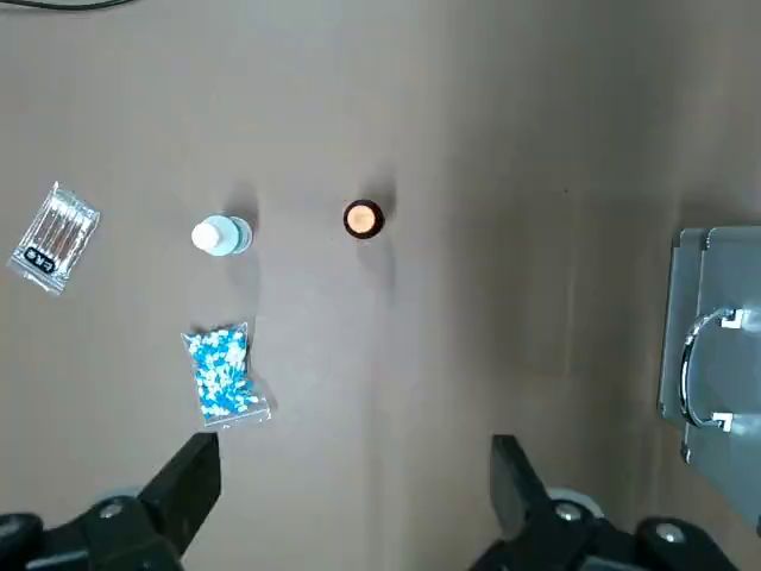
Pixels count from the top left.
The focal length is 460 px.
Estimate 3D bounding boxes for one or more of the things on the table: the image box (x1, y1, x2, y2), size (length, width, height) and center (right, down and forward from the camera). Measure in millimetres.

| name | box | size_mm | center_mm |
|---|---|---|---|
| white capped bottle | [191, 214, 252, 257] | [42, 38, 100] | [-182, -60, 549] |

